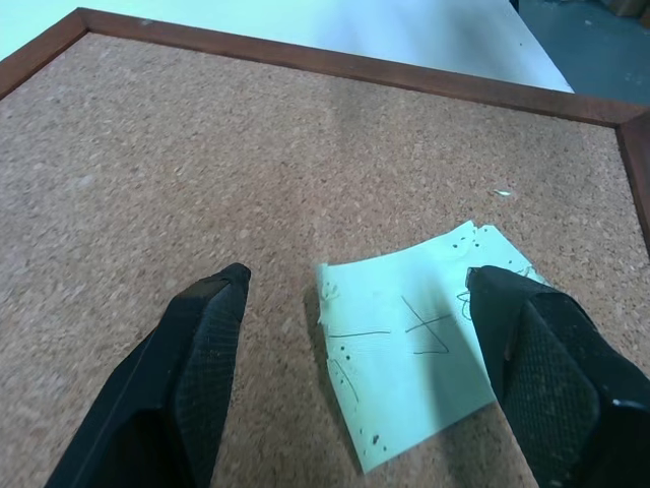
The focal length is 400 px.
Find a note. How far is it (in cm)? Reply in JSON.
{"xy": [404, 360], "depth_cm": 10.9}
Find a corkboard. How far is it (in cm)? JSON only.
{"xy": [160, 165], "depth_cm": 15.1}
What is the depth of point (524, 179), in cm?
15.5
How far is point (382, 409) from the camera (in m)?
0.101
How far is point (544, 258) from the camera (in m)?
0.133
